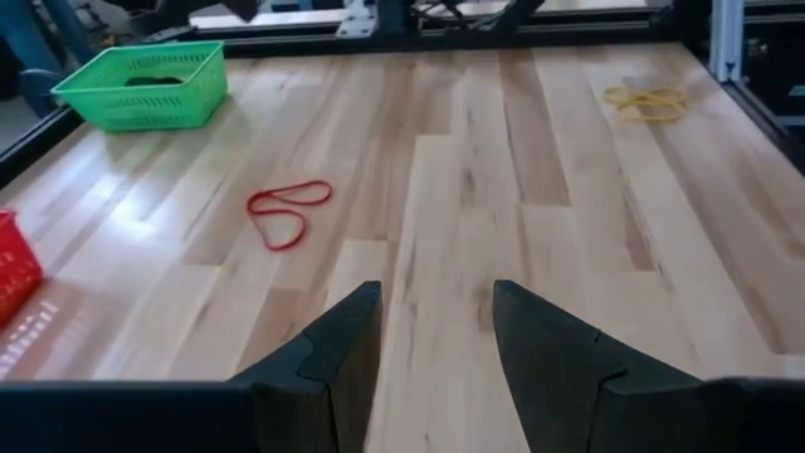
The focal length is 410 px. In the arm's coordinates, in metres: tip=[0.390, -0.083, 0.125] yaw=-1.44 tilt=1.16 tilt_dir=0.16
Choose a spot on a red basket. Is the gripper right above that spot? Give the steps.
Red basket: pixel (20, 269)
Spot straight below the gripper: below the image
Gap right in the image ≈ -0.298 m
Gap up in the image ≈ 0.126 m
Image right, in the arm's axes = (cos(yaw), sin(yaw)) = (cos(-1.44), sin(-1.44)) = (0.130, -0.991)
Image up, in the arm's axes = (-sin(yaw), cos(yaw)) = (0.991, 0.130)
Move = gap right * image right + gap up * image up = -0.298 * (0.130, -0.991) + 0.126 * (0.991, 0.130) = (0.086, 0.312) m
Goal = tip + move = (0.390, -0.083) + (0.086, 0.312) = (0.476, 0.229) m
Distance to move = sqrt(0.086^2 + 0.312^2) = 0.324 m
Lined up (within 0.02 m)? 0.324 >= 0.02, so no
